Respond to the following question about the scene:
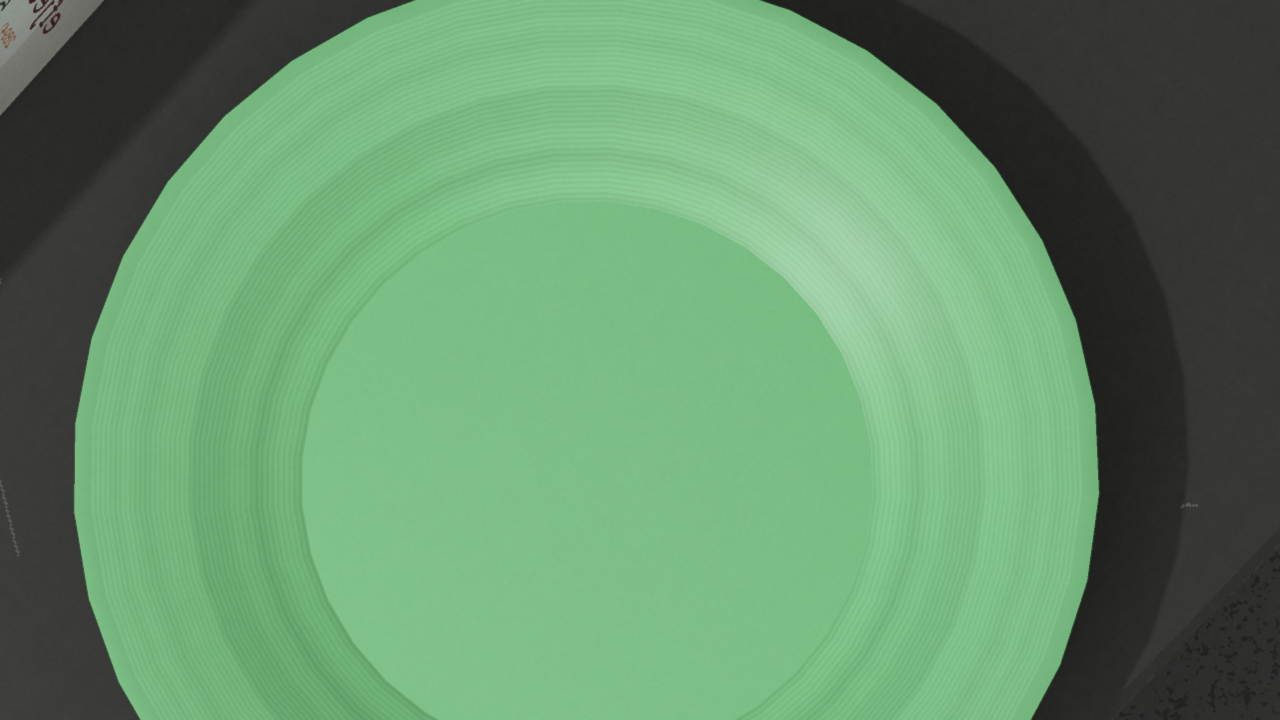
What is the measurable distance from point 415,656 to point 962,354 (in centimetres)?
11.9

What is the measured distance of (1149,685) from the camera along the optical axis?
153.7 cm

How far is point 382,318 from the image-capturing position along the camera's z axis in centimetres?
79.2

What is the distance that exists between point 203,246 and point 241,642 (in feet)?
0.251

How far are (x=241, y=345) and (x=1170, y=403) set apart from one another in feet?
0.591

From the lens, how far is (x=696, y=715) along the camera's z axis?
775mm

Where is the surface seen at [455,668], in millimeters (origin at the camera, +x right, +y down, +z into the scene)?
(-35, 59, 777)

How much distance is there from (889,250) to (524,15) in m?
0.084

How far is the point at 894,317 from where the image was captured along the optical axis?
0.787m

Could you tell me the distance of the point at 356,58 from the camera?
787mm

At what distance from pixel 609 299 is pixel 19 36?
0.124 metres

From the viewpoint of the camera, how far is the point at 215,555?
30.47 inches

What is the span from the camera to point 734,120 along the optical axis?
0.792 metres

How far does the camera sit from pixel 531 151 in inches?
31.31

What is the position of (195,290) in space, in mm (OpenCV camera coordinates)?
(-85, -13, 781)

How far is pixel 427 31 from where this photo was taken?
0.788 meters

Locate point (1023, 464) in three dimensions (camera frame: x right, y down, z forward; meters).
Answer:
(0.073, 0.020, 0.773)

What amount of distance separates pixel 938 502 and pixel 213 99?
6.46 inches
